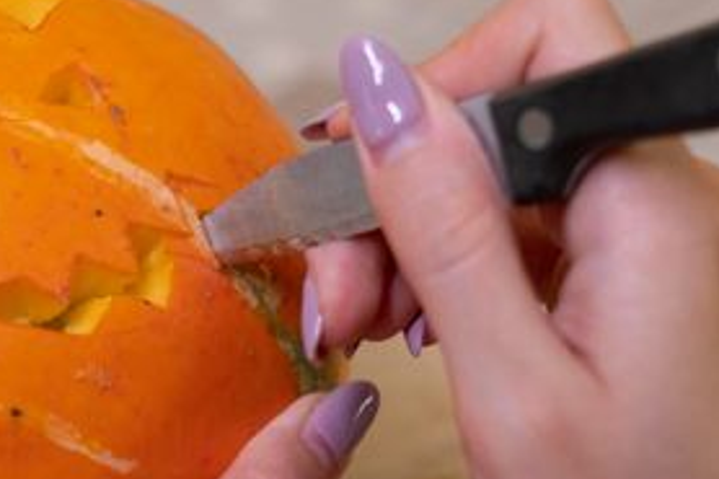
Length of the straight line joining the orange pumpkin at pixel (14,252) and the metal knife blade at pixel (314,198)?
roughly 0.059 metres
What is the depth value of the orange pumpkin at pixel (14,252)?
roughly 0.558 metres
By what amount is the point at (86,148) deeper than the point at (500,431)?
roughly 0.077 metres
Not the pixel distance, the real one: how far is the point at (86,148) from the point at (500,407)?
roughly 0.113 metres
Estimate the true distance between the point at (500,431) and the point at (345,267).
roughly 0.073 metres
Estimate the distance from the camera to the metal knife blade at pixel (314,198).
roughly 0.537 metres
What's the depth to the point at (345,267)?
roughly 0.556 metres
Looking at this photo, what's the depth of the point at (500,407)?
roughly 0.490 metres
